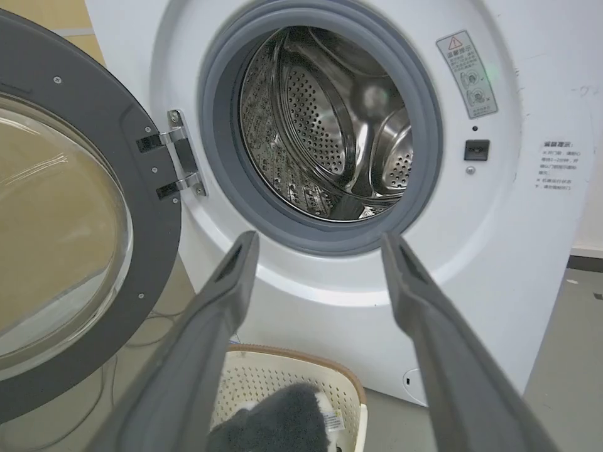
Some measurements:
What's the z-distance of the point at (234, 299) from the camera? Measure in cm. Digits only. 8.5
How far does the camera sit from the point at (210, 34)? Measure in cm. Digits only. 37.0
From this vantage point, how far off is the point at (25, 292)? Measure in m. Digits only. 0.374
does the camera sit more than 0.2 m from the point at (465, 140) Yes.
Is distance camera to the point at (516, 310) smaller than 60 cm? Yes.
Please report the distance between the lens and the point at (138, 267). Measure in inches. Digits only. 18.3
